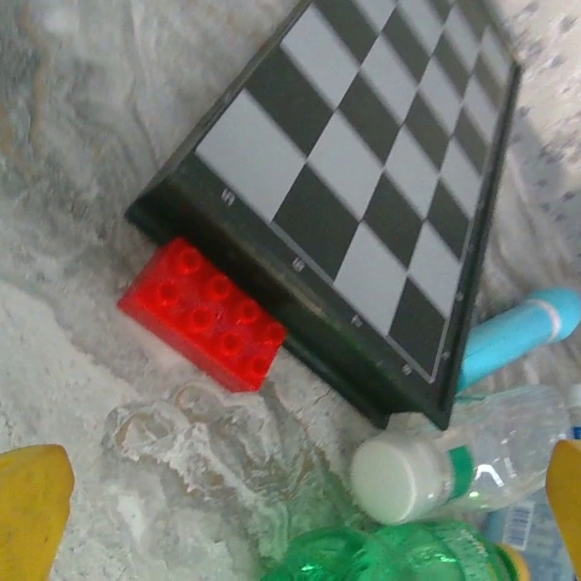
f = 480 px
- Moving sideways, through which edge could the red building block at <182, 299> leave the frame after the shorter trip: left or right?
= left
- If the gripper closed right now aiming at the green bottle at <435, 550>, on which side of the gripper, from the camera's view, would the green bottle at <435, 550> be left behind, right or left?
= right
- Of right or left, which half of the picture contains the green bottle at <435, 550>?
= right
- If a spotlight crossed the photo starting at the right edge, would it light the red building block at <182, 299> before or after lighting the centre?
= after
